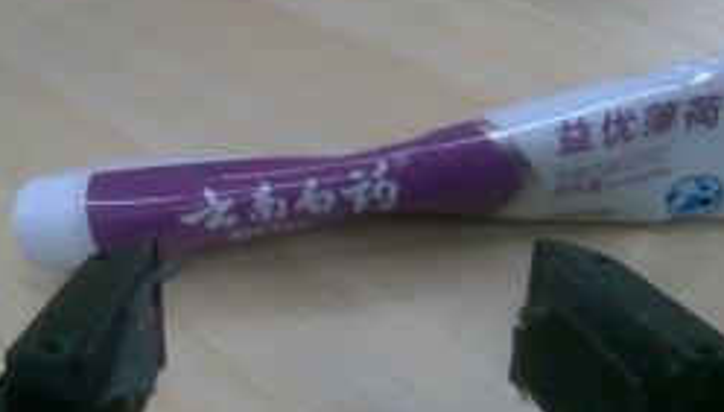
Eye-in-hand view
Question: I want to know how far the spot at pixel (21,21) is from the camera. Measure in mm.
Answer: 262 millimetres.

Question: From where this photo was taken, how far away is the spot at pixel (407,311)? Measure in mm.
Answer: 168 millimetres.

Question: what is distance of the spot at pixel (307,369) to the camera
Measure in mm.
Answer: 160 millimetres.

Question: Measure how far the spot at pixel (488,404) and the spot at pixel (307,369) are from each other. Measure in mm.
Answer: 44 millimetres.

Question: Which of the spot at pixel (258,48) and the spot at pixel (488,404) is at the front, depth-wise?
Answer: The spot at pixel (488,404).

